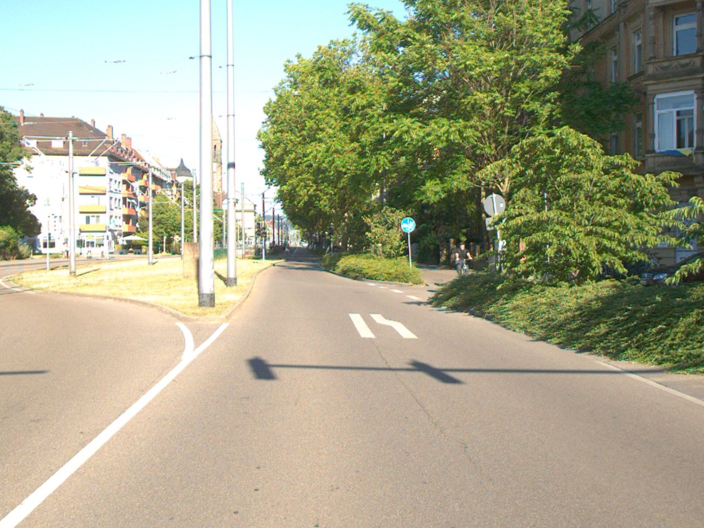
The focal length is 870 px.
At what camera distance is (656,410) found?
8.70m

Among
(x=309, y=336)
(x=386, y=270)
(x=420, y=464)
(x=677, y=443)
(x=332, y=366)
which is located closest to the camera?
(x=420, y=464)

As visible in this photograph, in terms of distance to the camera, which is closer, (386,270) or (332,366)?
(332,366)

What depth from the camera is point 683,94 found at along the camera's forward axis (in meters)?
37.7

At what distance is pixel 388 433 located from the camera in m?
7.44

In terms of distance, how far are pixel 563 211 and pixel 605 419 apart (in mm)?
9395

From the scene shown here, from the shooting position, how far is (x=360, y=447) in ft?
22.7

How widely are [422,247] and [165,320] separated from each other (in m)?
51.1

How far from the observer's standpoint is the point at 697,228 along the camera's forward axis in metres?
12.2

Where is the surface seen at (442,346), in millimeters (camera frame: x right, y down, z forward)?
(1460, 1270, 14078)

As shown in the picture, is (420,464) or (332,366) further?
(332,366)

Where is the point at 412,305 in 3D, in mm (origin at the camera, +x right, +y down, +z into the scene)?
(1645, 1060, 23558)

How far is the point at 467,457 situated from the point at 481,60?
32.6 m

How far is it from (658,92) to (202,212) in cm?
2478

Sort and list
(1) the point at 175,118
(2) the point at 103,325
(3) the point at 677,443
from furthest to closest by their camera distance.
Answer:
(1) the point at 175,118 → (2) the point at 103,325 → (3) the point at 677,443

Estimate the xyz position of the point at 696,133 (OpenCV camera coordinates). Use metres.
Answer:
(14.37, -5.18, 36.40)

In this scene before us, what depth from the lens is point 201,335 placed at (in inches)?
585

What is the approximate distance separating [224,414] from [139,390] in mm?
1665

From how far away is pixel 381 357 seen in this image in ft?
41.2

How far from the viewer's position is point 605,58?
45.0 m

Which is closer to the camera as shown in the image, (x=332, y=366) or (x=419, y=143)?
(x=332, y=366)

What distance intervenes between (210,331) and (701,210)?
8512 mm

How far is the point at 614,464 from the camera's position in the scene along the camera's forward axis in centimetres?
650
